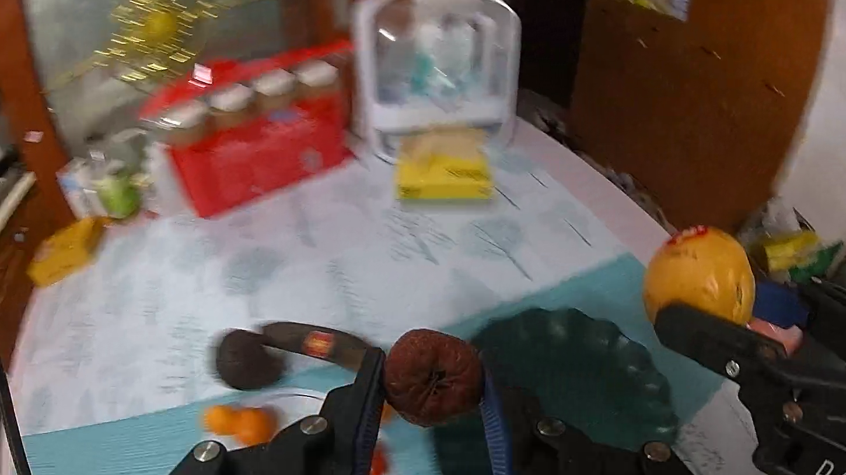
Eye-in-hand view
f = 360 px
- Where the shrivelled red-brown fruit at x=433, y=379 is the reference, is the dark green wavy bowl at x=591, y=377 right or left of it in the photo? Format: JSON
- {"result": "right"}
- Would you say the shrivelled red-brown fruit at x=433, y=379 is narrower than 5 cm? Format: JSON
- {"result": true}
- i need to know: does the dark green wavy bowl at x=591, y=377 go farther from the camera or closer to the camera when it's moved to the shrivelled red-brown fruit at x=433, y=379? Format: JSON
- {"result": "closer"}
